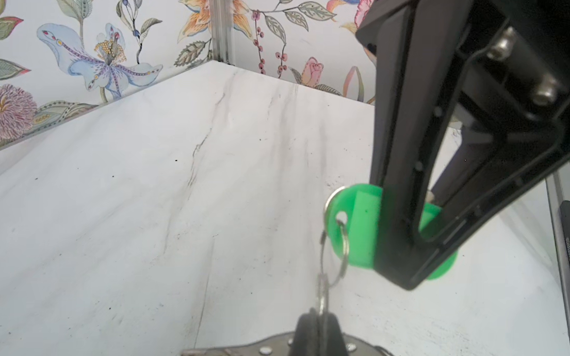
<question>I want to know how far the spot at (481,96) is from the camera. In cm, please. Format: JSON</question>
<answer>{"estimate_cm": 10.2}</answer>
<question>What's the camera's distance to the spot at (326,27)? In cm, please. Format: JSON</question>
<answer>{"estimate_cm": 71.9}</answer>
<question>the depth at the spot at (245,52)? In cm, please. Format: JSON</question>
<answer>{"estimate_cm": 86.4}</answer>
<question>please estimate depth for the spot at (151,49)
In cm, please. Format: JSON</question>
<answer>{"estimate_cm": 72.0}</answer>
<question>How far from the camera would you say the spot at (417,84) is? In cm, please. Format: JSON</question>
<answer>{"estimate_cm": 9.4}</answer>
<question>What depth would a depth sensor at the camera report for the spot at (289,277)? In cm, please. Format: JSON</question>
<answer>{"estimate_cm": 36.3}</answer>
